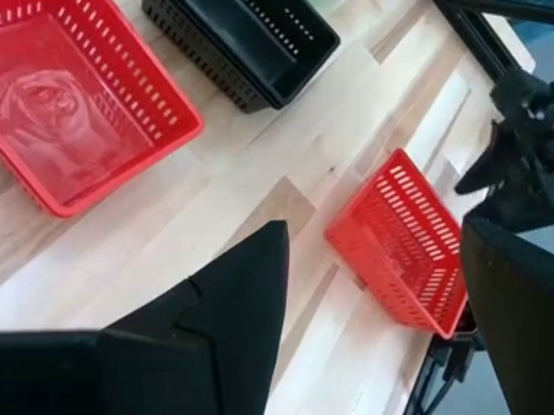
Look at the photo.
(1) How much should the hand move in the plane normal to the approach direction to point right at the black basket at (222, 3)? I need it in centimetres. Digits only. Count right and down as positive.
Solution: [-11.8, -4.3]
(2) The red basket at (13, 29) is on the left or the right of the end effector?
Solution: left
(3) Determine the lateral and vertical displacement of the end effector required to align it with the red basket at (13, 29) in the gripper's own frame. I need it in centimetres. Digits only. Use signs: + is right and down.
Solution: [-23.7, -3.0]
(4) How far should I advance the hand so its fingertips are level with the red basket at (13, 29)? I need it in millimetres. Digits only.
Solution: 245
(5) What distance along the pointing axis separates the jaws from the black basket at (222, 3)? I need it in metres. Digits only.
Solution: 0.383
